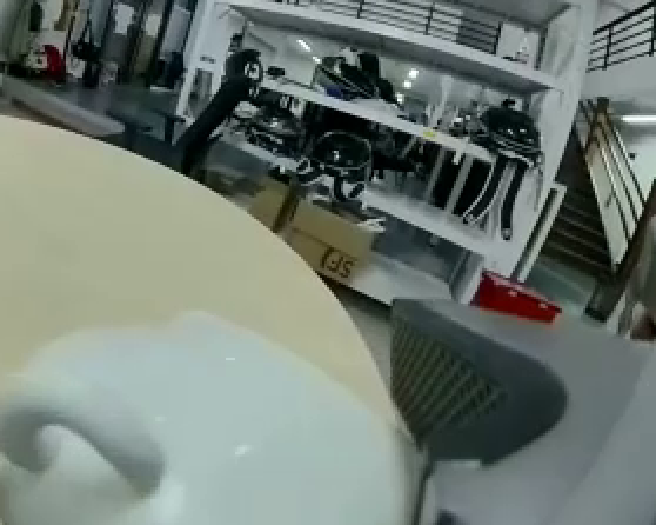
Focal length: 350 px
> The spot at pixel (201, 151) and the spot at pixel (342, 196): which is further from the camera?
spot at pixel (342, 196)
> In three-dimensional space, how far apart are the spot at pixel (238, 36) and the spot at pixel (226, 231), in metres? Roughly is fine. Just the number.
1.9
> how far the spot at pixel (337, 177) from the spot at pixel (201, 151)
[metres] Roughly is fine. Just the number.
0.7
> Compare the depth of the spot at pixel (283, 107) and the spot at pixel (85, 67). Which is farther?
spot at pixel (85, 67)
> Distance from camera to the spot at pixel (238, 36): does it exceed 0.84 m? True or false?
true
